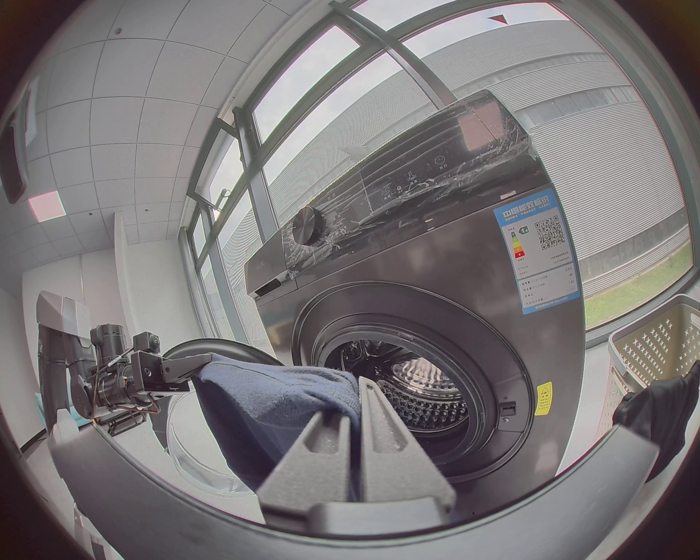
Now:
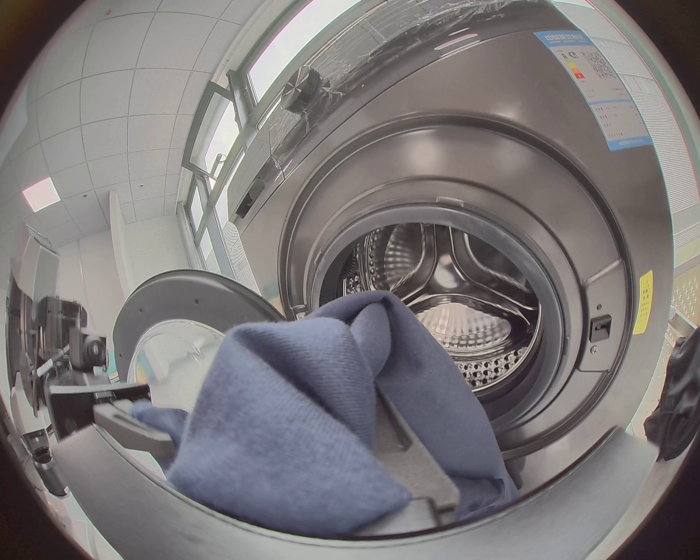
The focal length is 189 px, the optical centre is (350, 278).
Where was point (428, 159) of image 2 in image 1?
[394, 307]
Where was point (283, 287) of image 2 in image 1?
[295, 356]
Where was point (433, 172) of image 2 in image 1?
[397, 314]
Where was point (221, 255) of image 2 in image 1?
[221, 280]
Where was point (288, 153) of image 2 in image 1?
[300, 271]
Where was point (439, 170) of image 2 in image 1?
[401, 314]
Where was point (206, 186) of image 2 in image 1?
[210, 217]
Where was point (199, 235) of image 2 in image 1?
[200, 261]
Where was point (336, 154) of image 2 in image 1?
[335, 286]
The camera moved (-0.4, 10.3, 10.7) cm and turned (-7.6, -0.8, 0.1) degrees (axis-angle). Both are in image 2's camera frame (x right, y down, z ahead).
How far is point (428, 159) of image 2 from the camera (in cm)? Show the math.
Same point in image 1: (394, 307)
Lens distortion: too large to triangulate
Estimated depth ≈ 13.1 cm
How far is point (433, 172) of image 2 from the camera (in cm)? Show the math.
Same point in image 1: (397, 314)
Lens distortion: too large to triangulate
Estimated depth ≈ 13.4 cm
